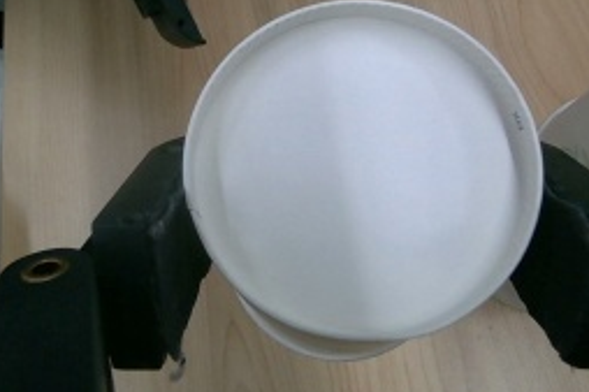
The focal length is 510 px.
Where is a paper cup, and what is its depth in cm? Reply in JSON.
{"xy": [362, 161], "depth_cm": 7.5}
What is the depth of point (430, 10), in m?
0.34
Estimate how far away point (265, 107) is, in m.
0.08
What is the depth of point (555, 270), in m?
0.08
